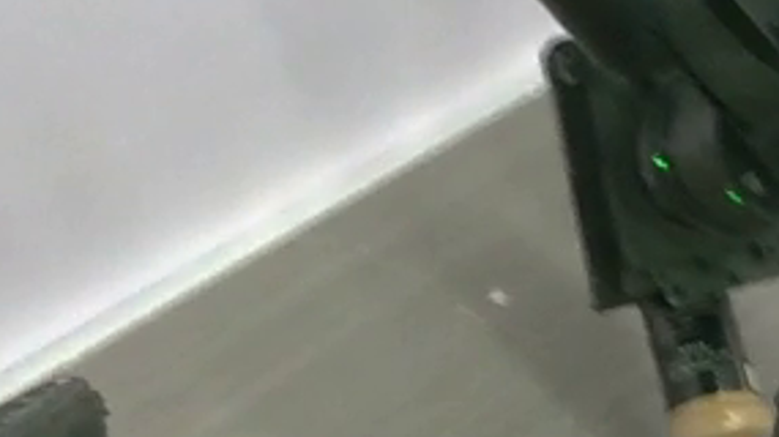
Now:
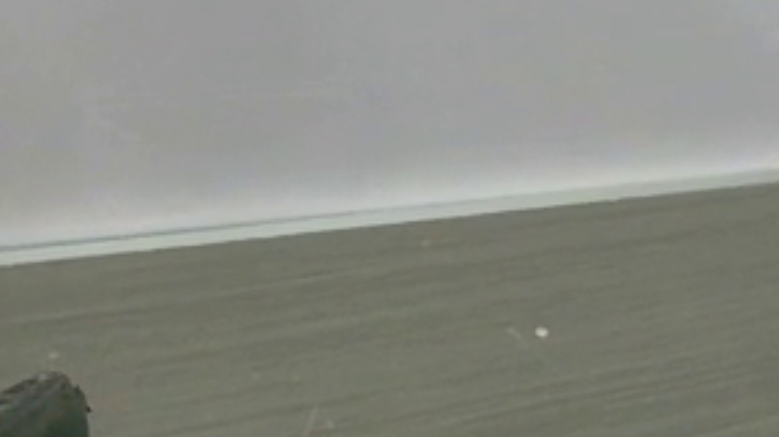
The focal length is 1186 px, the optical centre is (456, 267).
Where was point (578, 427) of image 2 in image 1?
[575, 398]
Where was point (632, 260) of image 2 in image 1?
hidden
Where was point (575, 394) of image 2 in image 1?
[559, 358]
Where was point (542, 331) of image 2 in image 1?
[499, 294]
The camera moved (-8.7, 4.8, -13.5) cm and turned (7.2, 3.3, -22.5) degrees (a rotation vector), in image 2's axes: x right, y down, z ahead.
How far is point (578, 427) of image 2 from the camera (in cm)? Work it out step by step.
Same point in image 1: (575, 398)
Lens distortion: small
Corrected for the turn = (575, 398) rotated by (-7.2, -3.3, 22.5) degrees = (420, 571)
Shift in x = 420 − 578 = -158 px
Pixels from centre = 420 − 456 = -36 px
Depth = (focal length × move right − pixels from centre × move ahead) / shift = (1186 × (-8.7) − (-36) × (-13.5)) / (-158) = (-10318.2 − 486) / (-158) = -10804.2 / (-158) = 68.4 cm
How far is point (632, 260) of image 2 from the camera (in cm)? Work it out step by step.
Same point in image 1: hidden, so can't triangulate
Estimated depth ≈ 79.5 cm
